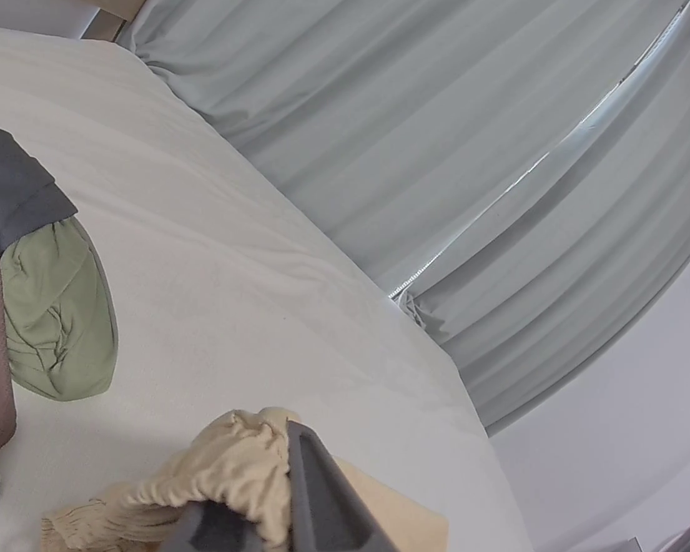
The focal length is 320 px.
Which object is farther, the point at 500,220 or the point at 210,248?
the point at 500,220

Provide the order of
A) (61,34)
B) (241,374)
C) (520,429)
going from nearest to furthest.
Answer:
(241,374)
(61,34)
(520,429)

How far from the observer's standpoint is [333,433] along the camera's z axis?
0.403 meters

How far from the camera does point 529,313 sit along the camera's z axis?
1584 millimetres

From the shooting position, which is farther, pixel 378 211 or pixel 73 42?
pixel 378 211

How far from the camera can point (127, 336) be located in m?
0.234

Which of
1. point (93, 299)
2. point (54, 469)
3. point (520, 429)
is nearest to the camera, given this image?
point (54, 469)

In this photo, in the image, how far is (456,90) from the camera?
102.1cm

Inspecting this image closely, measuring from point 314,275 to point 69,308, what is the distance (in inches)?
23.74

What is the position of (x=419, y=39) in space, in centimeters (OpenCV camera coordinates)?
(28.0, -75.8, 92.0)

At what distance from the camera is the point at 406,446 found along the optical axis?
21.78 inches

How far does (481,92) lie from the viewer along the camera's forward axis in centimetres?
103.3

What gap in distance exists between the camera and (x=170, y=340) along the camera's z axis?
27.7cm

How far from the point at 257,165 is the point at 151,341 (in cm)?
92.0

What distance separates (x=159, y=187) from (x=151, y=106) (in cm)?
37.0

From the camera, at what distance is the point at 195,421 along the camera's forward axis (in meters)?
0.245

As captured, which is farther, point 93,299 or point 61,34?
point 61,34

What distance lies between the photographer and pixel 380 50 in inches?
37.06

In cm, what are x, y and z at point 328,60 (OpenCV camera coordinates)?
(-2.5, -69.0, 92.2)

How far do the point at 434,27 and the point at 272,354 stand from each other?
111.2cm

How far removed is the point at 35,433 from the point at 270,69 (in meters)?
1.083

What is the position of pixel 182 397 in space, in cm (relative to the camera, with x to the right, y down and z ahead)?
(-13.7, 10.9, 24.9)

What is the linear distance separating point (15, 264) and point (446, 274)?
4.659ft
